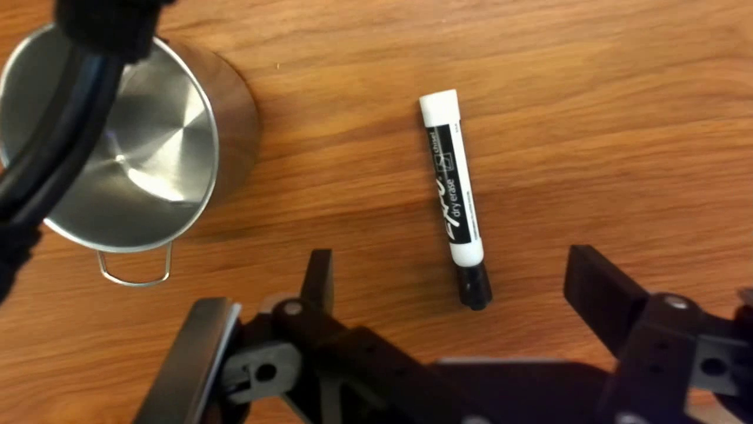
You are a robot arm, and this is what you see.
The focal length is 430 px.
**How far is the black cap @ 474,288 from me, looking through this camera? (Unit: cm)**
23.8 cm

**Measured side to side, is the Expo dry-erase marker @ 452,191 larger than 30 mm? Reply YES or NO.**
NO

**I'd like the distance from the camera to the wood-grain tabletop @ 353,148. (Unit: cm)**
23.8 cm

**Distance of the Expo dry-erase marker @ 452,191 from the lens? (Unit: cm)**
22.2 cm

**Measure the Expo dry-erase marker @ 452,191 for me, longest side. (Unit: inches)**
4.8 in

